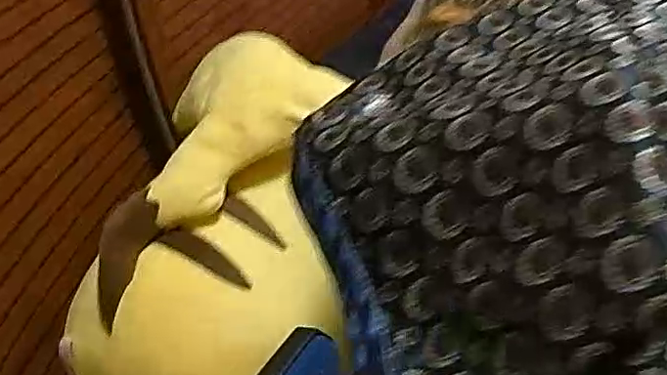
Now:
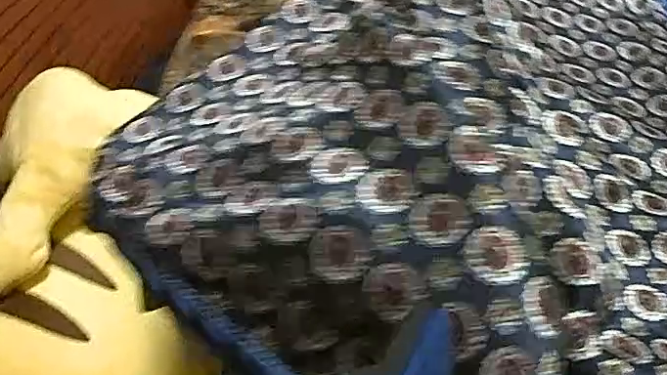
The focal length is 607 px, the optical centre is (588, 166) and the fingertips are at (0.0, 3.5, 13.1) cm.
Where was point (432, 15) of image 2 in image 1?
out of view
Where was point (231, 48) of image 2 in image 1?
[463, 35]
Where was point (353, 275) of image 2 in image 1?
[589, 248]
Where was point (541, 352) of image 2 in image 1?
out of view
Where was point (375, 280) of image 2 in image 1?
[612, 253]
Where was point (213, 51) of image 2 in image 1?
[444, 35]
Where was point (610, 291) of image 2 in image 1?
out of view
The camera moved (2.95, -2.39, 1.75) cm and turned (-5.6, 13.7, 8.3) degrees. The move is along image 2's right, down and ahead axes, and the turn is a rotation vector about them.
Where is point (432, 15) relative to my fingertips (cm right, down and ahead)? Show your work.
Same point in image 1: out of view, so can't triangulate
Depth by eye ≈ 22.3 cm
Right of the camera ≈ -6.0 cm
Down from the camera ≈ -5.8 cm
Offset = (right, down, depth) − fingertips = (-6.0, -5.8, 22.3) − (0.0, 3.5, 13.1) = (-6.0, -9.3, 9.2) cm
If I closed now, would that point be between the fingertips? no
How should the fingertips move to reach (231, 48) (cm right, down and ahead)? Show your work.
Same point in image 1: (463, 35)
Lens distortion: too large to triangulate
Depth by eye ≈ 23.9 cm
Right of the camera ≈ -16.3 cm
Down from the camera ≈ -5.4 cm
Offset = (right, down, depth) − fingertips = (-16.3, -5.4, 23.9) − (0.0, 3.5, 13.1) = (-16.3, -8.9, 10.8) cm
If I closed now, would that point be between the fingertips? no
